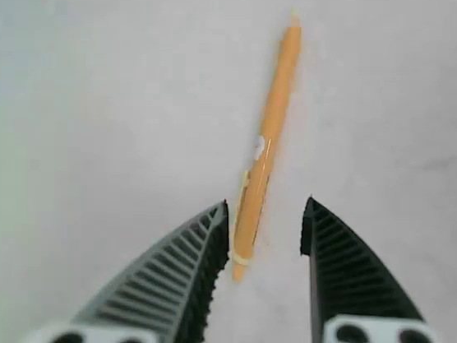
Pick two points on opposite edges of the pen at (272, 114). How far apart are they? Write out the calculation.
Real span ≈ 15.0 cm
Opposite edges: (233, 277), (296, 16)
Span in the image = sqrt((296 - 233)^2 + (277 - 16)^2) = 268 px
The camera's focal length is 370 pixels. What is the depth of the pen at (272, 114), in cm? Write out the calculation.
Depth = focal length * real span / span in the image = 370 * 15.0 / 268 = 20.7 cm
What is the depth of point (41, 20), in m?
0.263
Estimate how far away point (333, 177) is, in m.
0.194
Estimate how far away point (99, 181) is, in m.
0.234
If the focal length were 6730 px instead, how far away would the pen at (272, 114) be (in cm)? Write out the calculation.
Depth = focal length * real span / span in the image = 6730 * 15.0 / 268 = 376.7 cm
